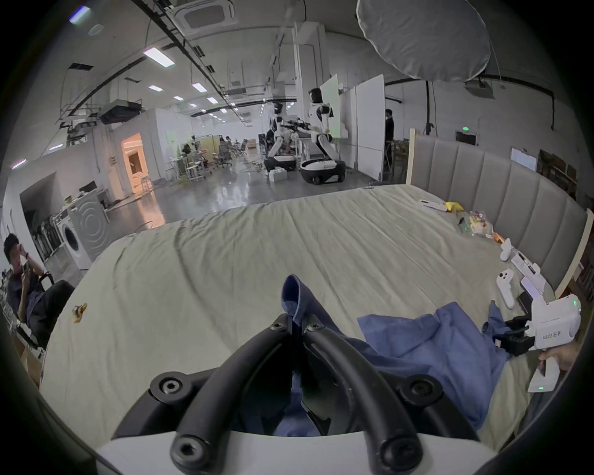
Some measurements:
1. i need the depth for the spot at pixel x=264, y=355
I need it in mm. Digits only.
66
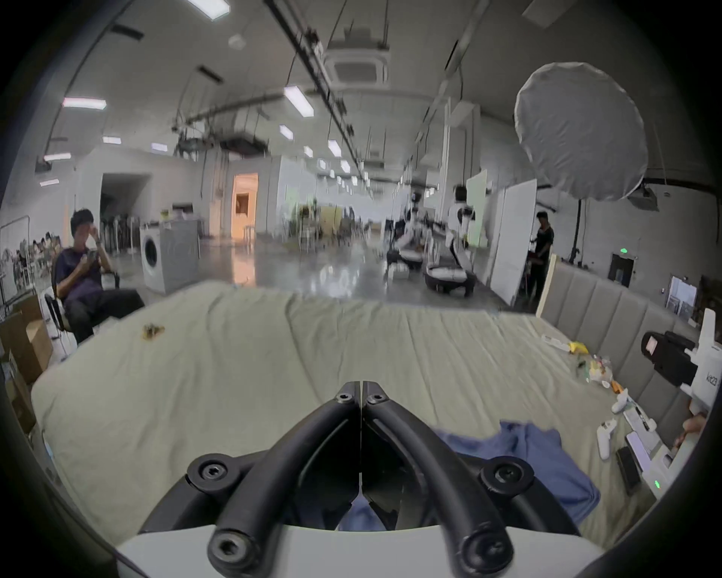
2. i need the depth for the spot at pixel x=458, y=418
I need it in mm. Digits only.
382
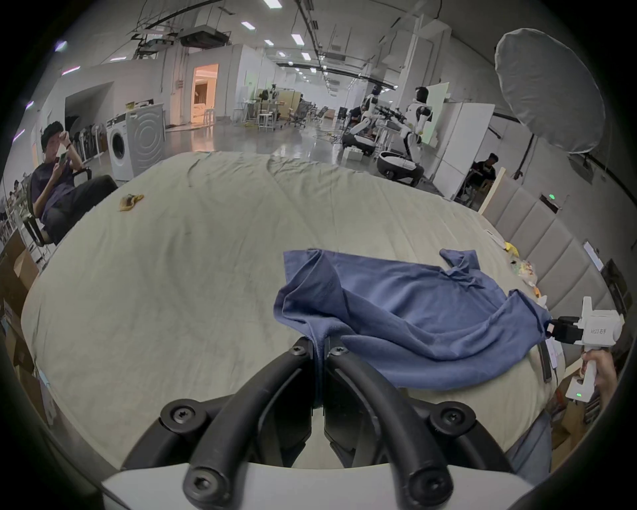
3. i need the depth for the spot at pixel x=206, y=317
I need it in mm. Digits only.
240
